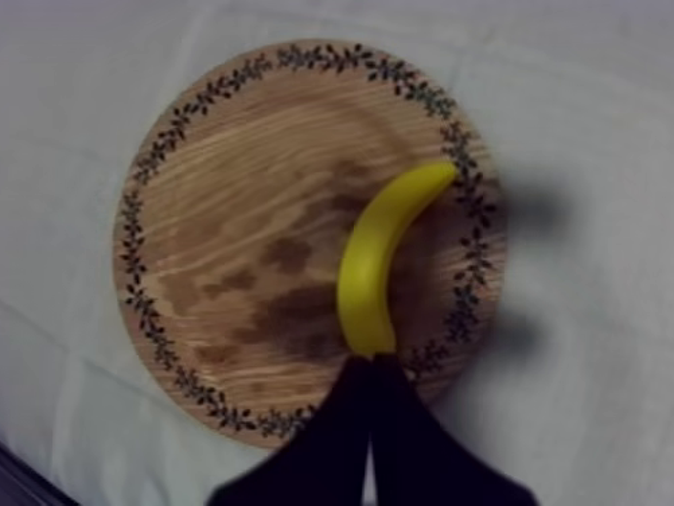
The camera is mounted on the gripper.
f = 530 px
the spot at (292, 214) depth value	38.1 cm
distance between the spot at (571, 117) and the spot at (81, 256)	41.7 cm
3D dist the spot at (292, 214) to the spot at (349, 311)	9.1 cm
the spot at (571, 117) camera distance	34.1 cm
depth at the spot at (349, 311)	33.1 cm
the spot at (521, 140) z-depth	34.9 cm
